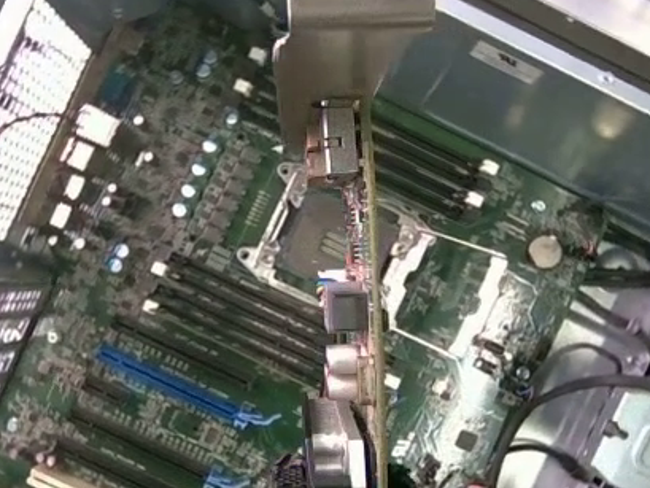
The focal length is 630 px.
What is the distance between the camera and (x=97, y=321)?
0.37 meters

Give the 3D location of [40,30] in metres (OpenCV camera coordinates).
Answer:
(-0.126, -0.094, 0.281)

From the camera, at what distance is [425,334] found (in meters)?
0.37

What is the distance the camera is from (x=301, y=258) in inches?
14.61

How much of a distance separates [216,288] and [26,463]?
156 millimetres

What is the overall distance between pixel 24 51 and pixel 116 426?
21.0 centimetres

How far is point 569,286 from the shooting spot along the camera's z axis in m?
0.38

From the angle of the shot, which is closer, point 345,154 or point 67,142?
point 345,154

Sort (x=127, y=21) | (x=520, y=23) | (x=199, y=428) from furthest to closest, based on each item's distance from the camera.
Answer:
(x=199, y=428), (x=127, y=21), (x=520, y=23)

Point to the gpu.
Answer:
(347, 339)

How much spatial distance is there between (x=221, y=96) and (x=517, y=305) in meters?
0.21

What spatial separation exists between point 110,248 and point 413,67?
20.0 cm

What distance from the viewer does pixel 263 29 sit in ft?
1.19

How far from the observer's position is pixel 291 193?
372mm

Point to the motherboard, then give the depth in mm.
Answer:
[172, 226], 372 mm

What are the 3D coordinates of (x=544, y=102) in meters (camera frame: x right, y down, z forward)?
(0.095, -0.061, 0.279)

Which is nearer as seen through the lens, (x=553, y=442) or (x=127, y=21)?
(x=127, y=21)

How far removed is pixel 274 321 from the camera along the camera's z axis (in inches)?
14.47

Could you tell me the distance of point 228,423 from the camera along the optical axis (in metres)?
0.36
